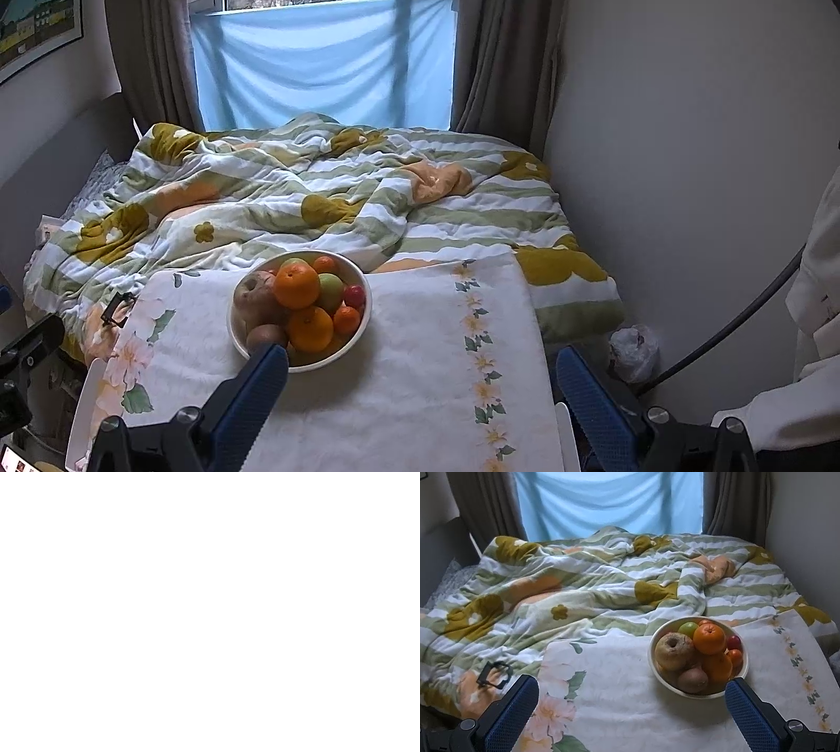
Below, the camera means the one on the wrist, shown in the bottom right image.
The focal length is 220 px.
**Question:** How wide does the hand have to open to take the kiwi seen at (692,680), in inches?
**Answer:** ~2.0 in

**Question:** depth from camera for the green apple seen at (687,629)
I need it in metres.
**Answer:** ~0.432 m

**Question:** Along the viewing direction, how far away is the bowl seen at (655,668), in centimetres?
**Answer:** ~39.6 cm

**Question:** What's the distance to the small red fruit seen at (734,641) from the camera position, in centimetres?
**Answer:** ~41.2 cm

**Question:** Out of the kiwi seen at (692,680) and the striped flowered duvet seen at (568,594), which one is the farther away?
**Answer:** the striped flowered duvet

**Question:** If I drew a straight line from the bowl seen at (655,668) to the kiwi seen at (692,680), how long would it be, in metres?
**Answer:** ~0.079 m

